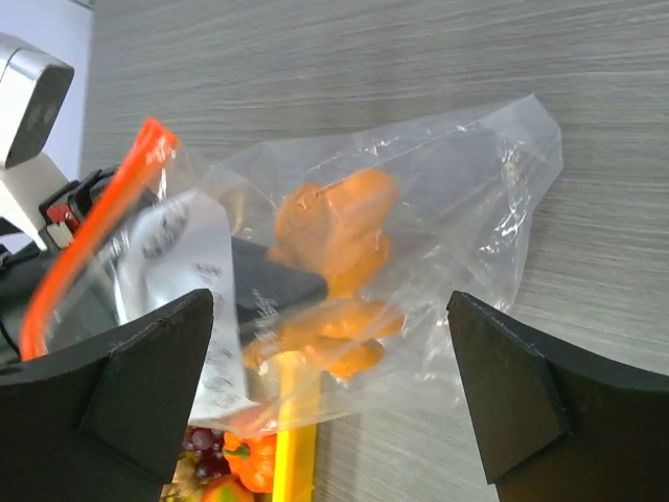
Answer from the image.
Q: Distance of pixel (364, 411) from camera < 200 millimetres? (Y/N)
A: N
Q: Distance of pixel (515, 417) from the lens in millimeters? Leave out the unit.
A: 93
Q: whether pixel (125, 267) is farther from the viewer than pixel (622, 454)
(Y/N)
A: Y
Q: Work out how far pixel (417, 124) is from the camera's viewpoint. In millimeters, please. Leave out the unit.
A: 332
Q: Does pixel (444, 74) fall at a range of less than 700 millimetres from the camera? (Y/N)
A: Y
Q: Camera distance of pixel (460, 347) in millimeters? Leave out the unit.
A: 135
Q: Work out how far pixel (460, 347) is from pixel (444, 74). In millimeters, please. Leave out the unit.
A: 255
